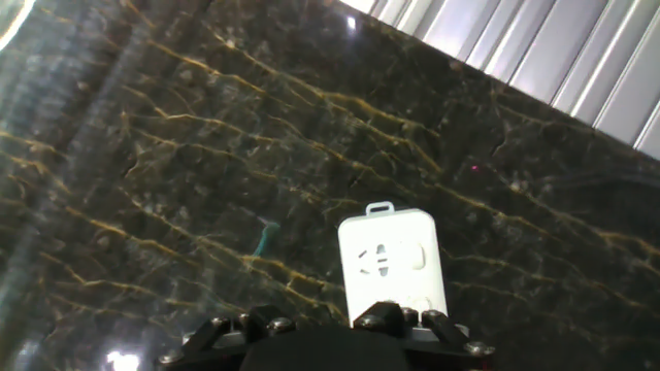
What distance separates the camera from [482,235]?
1.256 feet

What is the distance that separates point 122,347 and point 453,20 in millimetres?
376

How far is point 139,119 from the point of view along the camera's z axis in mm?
372

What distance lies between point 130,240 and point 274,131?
145 mm

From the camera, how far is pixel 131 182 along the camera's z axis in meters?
0.373

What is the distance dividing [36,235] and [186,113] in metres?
0.152

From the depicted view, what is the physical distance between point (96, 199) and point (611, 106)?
1.394 ft

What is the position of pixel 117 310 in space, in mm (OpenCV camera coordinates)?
(-173, 104, 374)

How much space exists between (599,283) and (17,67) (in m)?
0.501

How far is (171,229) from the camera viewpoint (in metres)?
0.375

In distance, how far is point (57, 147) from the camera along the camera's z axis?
0.371 metres

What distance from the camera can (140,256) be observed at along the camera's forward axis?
1.227 ft

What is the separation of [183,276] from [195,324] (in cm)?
4.0

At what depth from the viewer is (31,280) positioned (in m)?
0.372

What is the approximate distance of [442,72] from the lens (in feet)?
1.247

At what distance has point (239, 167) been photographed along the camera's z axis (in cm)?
37.6

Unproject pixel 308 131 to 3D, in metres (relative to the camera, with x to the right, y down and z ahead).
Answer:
(-0.020, -0.040, 0.377)

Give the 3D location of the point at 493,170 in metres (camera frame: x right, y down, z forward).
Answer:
(0.131, -0.009, 0.382)
